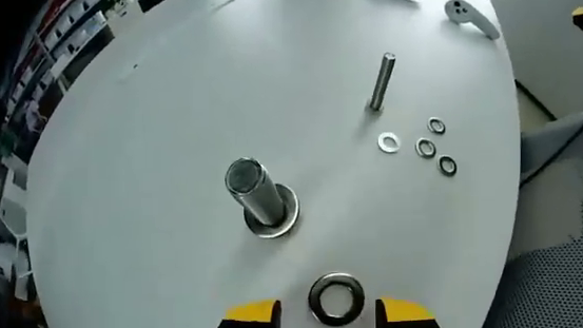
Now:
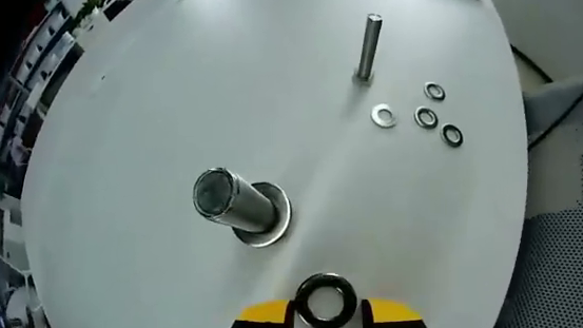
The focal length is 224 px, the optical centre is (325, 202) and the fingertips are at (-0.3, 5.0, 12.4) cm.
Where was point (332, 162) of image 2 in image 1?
[339, 177]
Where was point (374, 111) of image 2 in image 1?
[380, 138]
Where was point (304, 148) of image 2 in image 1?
[316, 161]
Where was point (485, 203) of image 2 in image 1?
[473, 228]
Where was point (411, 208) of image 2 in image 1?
[405, 224]
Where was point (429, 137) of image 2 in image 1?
[427, 165]
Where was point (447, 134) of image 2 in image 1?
[443, 164]
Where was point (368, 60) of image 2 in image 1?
[380, 93]
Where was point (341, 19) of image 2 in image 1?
[362, 48]
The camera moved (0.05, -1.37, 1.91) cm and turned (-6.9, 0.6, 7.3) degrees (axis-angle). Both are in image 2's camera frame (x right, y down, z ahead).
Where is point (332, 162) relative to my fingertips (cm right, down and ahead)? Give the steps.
Match in image 1: (339, 177)
Lens distortion: small
Corrected for the turn = (339, 177) rotated by (6.9, -0.6, -7.3) degrees = (332, 148)
Disparity in y = 148 − 162 = -14 px
Pixels from centre = 148 − 202 = -54 px
Depth = (focal length × move down − pixels from centre × move ahead) / disparity = (224 × (-1.37) − (-54) × 1.91) / (-14) = (-306.88 − (-103.14)) / (-14) = -203.74 / (-14) = 14.6 cm
Right of the camera = (x − centre x) × depth / focal length = (332 − 325) × 14.6 / 224 = 0.5 cm
Down from the camera = (y − centre y) × depth / focal length = (162 − 202) × 14.6 / 224 = -2.6 cm
From the fingertips = (right, down, depth) − fingertips = (0.5, -2.6, 14.6) − (-0.3, 5.0, 12.4) = (0.8, -7.6, 2.2) cm
Would the fingertips close on that exact spot? no
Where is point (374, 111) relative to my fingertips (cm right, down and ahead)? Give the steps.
Match in image 1: (380, 138)
Lens distortion: too large to triangulate
Depth ≈ 14.9 cm
Right of the camera ≈ 3.5 cm
Down from the camera ≈ -6.6 cm
From the fingertips = (right, down, depth) − fingertips = (3.5, -6.6, 14.9) − (-0.3, 5.0, 12.4) = (3.8, -11.6, 2.5) cm
Would the fingertips close on that exact spot? no
